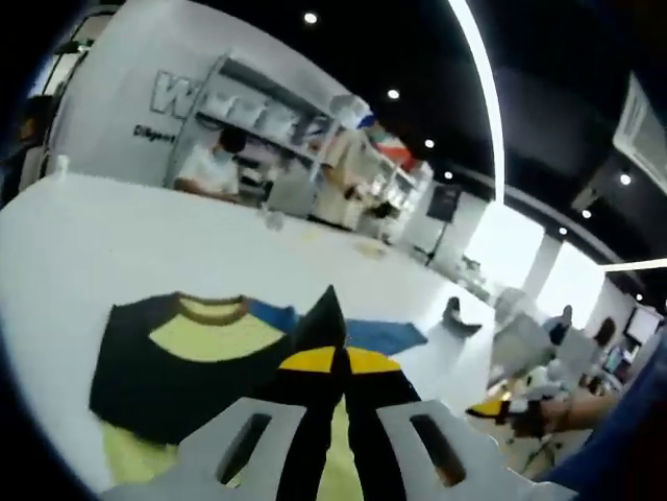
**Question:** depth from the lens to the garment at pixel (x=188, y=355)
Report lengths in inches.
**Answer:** It's roughly 7.9in from the lens.

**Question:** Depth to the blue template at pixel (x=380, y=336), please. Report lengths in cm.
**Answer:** About 45.4cm from the camera.

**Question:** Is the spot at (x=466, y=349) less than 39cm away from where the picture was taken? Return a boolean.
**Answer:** false

